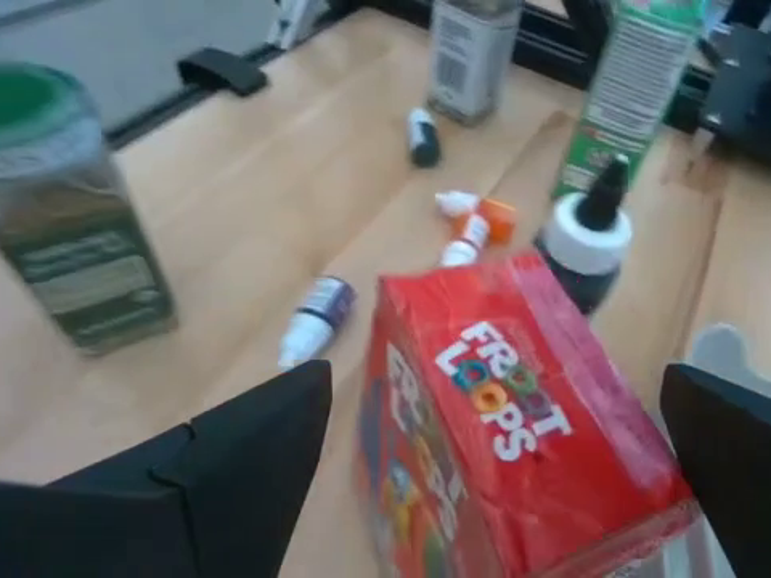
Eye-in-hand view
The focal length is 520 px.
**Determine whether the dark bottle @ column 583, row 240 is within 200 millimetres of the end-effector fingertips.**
yep

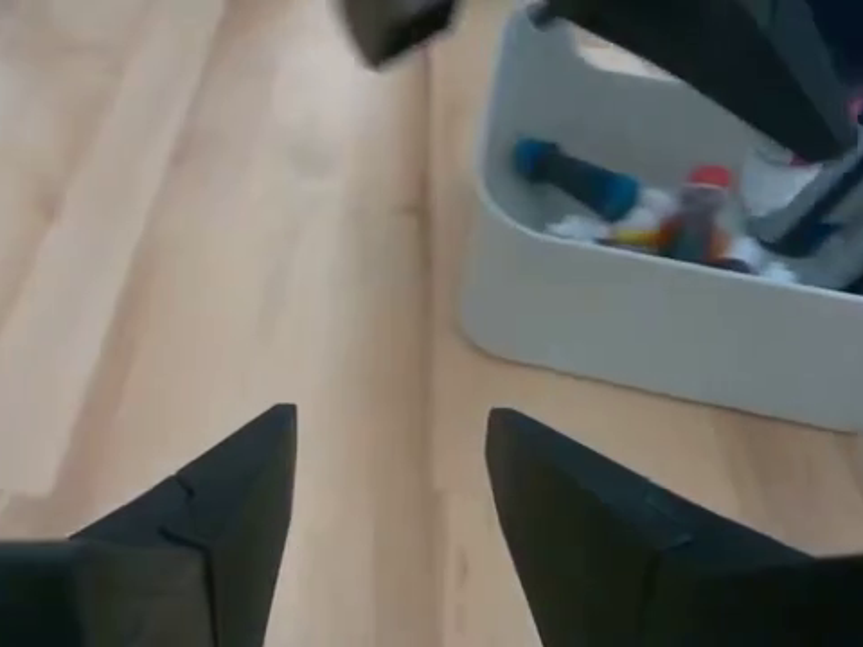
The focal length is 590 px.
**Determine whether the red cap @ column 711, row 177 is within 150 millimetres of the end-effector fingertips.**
nope

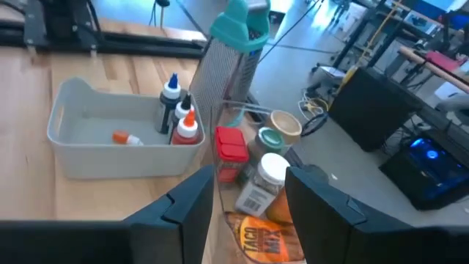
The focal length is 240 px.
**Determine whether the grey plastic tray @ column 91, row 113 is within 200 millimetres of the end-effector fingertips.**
nope

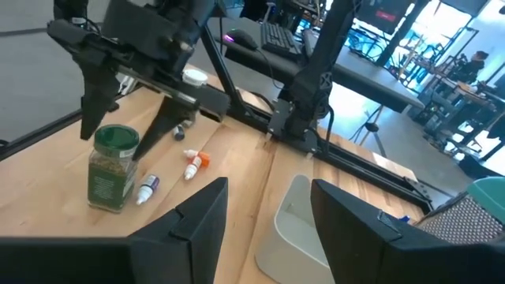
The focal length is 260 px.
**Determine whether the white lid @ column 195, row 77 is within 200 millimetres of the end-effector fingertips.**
nope

